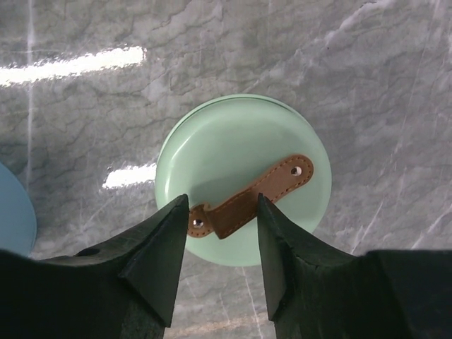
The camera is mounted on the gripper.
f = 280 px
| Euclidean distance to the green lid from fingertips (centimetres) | 4 |
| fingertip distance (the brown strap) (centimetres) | 4 |
